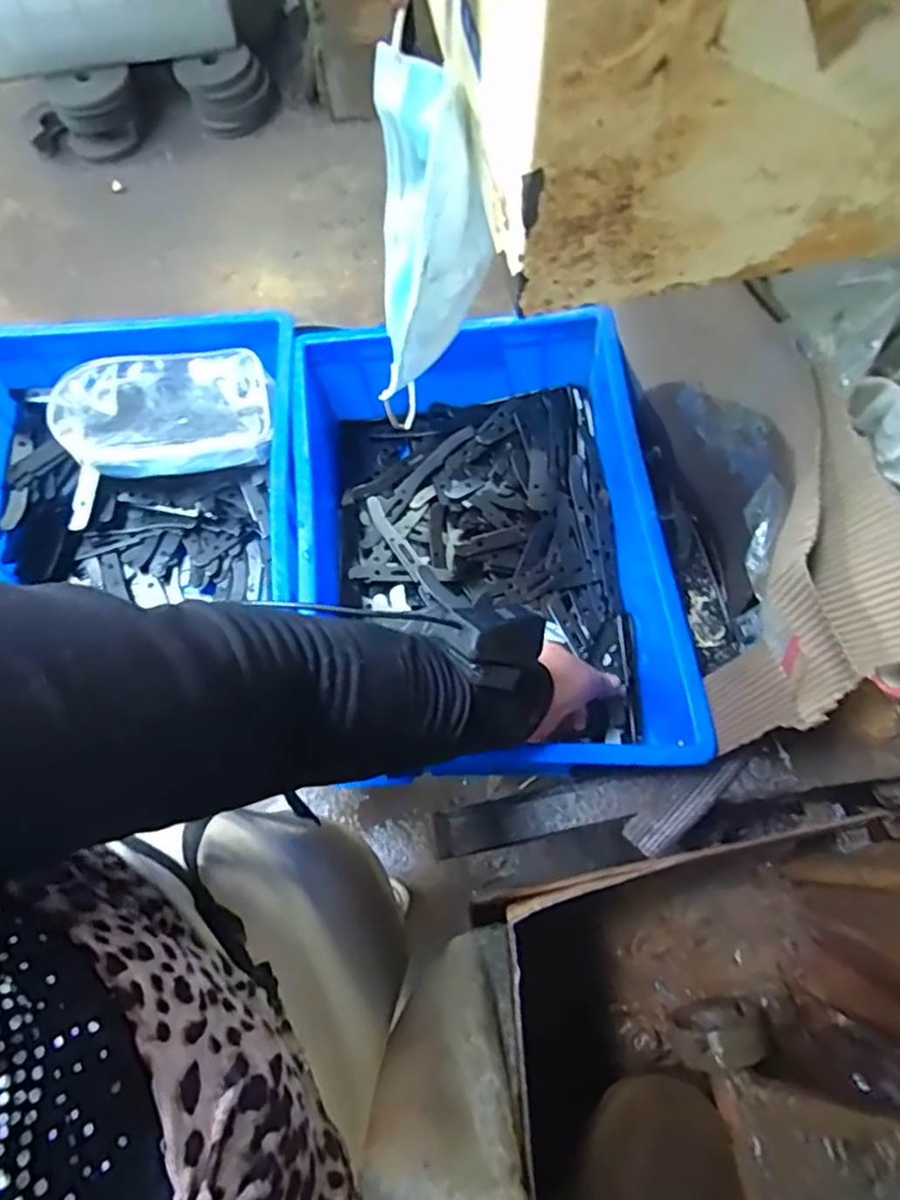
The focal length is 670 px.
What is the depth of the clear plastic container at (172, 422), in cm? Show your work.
Endpoints: (46, 423), (270, 408)
Actual span ≈ 21.5 cm
Apparent span = √((270 − 46)² + (423 − 408)²) = 225 px
Depth = focal length × actual span / apparent span = 670 × 21.5 / 225 = 64.0 cm
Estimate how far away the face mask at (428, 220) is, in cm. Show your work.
Endpoints: (402, 10), (410, 427)
Actual span ≈ 22.3 cm
Apparent span = √((410 − 402)² + (427 − 10)²) = 417 px
Depth = focal length × actual span / apparent span = 670 × 22.3 / 417 = 35.8 cm
